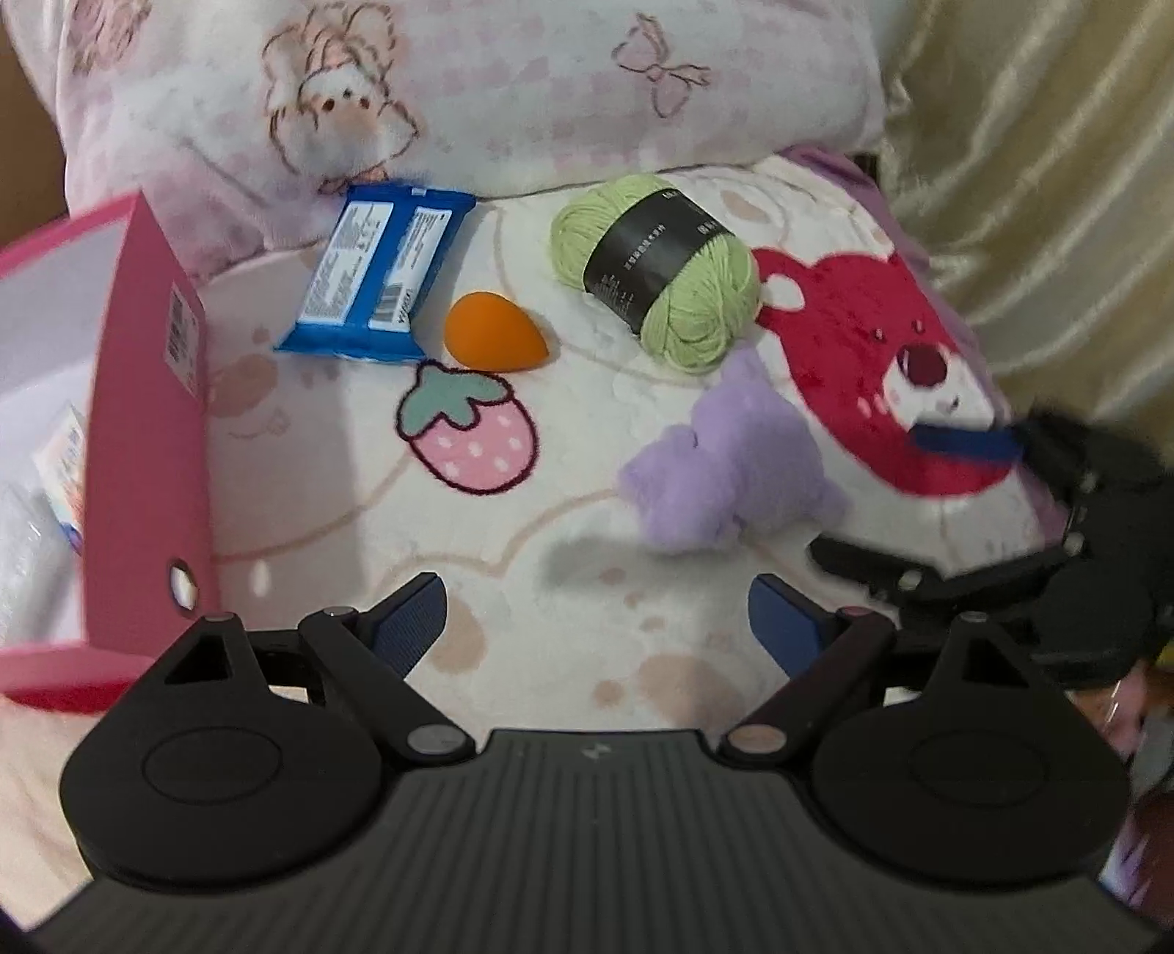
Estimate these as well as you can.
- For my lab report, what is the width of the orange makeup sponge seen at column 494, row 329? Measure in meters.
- ~0.050 m
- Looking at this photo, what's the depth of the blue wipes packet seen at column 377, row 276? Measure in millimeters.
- ~269 mm
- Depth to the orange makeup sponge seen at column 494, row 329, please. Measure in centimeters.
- ~26.3 cm
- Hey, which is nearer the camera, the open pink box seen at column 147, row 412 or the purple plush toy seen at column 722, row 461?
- The open pink box
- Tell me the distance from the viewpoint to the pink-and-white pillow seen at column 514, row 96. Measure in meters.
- ~0.285 m
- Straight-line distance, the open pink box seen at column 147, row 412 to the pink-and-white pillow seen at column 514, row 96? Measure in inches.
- ~10.6 in
